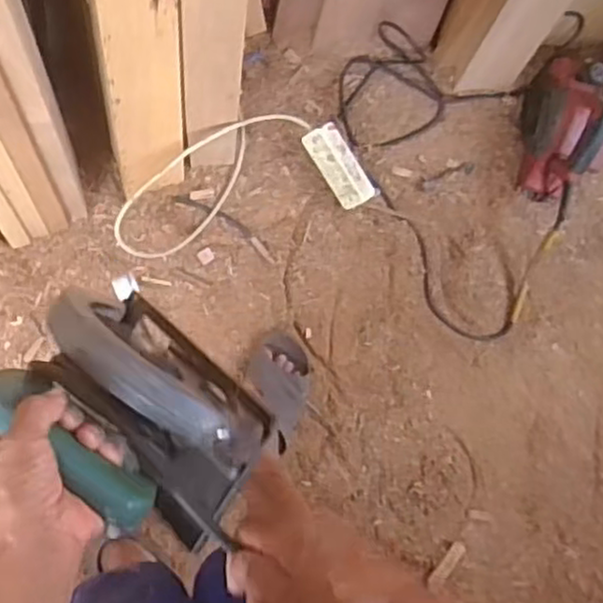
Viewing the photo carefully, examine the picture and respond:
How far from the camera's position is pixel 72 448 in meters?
0.498

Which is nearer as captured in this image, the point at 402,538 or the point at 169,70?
the point at 169,70

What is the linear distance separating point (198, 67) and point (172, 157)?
0.632ft

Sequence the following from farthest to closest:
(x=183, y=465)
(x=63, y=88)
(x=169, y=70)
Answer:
(x=63, y=88), (x=169, y=70), (x=183, y=465)

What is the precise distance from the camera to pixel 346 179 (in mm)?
1265

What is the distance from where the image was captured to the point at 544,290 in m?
1.393

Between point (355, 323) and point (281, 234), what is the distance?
0.208 metres

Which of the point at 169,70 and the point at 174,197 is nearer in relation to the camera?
the point at 169,70

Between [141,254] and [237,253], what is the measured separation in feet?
0.576

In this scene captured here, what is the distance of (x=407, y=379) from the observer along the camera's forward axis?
1342 millimetres

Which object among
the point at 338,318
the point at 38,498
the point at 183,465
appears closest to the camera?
the point at 38,498

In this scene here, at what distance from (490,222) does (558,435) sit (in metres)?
0.400

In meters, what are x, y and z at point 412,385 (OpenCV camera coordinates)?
(0.189, 0.143, 1.344)

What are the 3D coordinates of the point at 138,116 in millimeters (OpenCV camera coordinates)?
(-249, -284, 1034)

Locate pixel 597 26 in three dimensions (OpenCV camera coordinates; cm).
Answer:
(52.5, -50.1, 132.9)

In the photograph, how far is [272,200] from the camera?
4.232ft

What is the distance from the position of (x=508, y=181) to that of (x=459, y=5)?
334mm

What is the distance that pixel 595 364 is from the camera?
142.3 centimetres

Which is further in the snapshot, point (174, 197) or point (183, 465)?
point (174, 197)

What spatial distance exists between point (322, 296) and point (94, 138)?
1.643 feet

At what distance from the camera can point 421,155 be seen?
4.407 ft

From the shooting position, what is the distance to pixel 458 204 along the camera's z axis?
1346mm

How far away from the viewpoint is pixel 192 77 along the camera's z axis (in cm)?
100.9
